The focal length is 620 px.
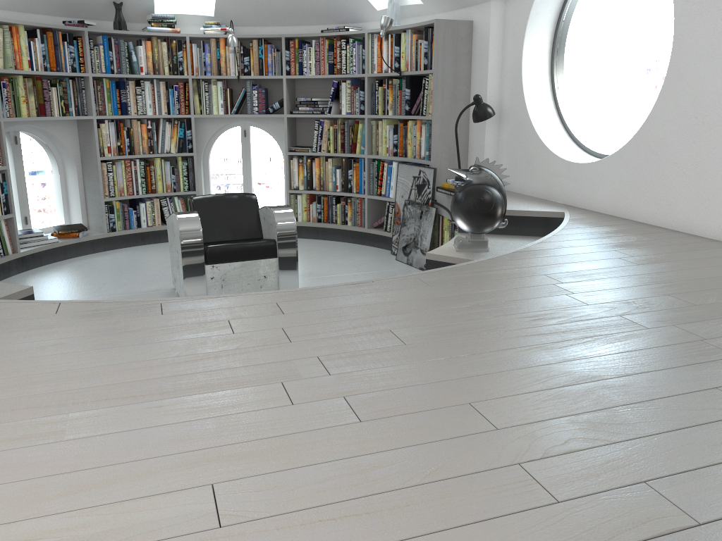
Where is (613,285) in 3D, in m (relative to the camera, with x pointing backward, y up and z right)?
(-2.45, -0.13, 0.99)

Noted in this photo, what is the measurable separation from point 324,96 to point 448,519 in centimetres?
583

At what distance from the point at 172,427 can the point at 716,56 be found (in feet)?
10.4

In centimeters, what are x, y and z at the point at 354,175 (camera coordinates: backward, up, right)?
(-625, 77, -7)

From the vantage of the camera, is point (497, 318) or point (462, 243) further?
point (462, 243)

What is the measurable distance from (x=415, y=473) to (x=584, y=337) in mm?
927

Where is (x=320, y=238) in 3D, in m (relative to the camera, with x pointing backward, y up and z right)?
(-6.53, 0.14, -0.42)

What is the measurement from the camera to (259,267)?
4.43 m

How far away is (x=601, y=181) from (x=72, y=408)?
351 cm

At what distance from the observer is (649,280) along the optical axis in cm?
253

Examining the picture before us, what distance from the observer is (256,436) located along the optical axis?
1.35 meters

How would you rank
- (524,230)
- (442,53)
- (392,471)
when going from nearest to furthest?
(392,471) → (524,230) → (442,53)

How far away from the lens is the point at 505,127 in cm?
506

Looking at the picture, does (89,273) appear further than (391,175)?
No

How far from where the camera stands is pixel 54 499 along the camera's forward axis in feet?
3.73

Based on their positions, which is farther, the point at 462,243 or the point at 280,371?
the point at 462,243

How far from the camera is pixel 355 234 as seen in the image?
20.7 feet

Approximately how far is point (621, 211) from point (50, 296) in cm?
403

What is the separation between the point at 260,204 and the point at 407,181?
26.5 metres

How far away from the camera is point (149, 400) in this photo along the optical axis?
4.96ft

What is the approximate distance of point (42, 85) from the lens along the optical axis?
5429mm

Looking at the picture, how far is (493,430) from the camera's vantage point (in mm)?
1374

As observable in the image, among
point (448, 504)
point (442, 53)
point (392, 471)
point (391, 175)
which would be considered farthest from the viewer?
point (391, 175)
